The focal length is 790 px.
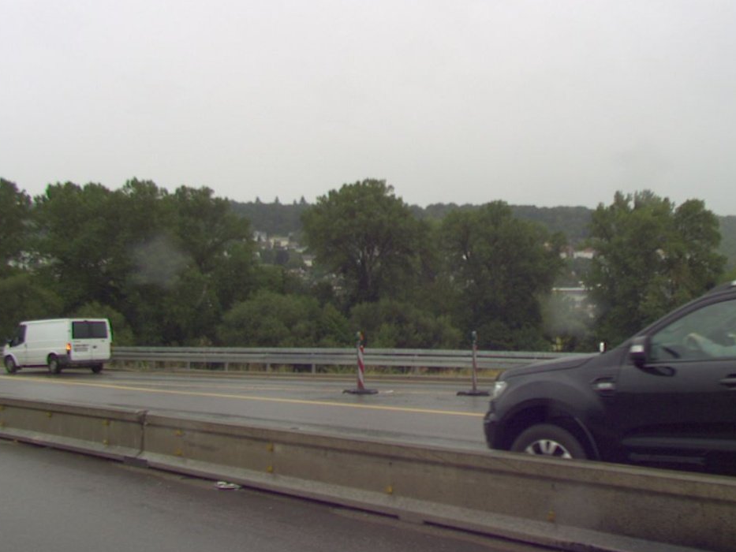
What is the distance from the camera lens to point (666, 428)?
17.3 ft

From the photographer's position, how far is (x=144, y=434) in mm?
8673

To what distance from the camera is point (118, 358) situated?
1185 inches

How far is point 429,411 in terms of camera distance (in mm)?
15208

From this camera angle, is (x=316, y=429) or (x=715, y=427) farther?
(x=316, y=429)

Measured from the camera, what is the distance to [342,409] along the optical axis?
625 inches

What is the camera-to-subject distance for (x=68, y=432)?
991cm

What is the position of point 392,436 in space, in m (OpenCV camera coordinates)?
(0.36, 2.26, 11.27)

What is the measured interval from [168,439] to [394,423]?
5.20 meters

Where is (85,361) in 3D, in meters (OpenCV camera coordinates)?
(-10.14, 3.03, 29.02)

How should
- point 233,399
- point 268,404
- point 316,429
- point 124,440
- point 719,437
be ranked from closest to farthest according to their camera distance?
point 719,437 → point 124,440 → point 316,429 → point 268,404 → point 233,399

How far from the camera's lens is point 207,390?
22480 mm

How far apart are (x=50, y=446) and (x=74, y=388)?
1485cm

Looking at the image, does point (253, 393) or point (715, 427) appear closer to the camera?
point (715, 427)

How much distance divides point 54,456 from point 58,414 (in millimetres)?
530

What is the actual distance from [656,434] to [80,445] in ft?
22.8

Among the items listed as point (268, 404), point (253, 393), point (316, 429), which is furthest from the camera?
point (253, 393)

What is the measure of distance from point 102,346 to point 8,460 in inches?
753

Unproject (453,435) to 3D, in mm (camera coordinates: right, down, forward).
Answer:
(1242, 2258, 11287)

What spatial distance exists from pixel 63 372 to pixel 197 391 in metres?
9.25

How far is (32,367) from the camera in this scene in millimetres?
30606

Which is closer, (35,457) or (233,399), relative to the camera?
(35,457)

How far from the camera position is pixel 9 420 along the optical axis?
11235mm
